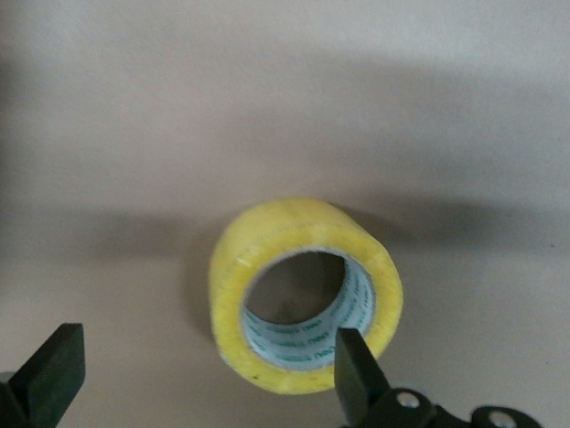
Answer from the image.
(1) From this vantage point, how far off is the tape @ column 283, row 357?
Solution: That's 0.255 metres.
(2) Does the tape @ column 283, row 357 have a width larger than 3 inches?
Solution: Yes.
